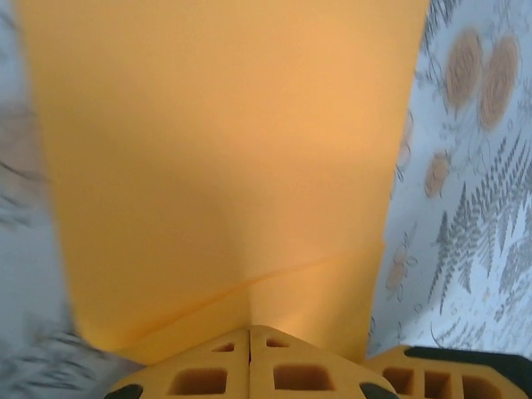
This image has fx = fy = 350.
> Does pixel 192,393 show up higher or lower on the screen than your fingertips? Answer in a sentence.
Pixel 192,393 is lower in the picture.
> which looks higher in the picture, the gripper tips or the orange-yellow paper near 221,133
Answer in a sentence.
In the picture, the orange-yellow paper near 221,133 appears higher than the gripper tips.
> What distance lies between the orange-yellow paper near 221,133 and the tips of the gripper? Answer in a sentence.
The orange-yellow paper near 221,133 sits 56 millimetres from the gripper's fingertips.
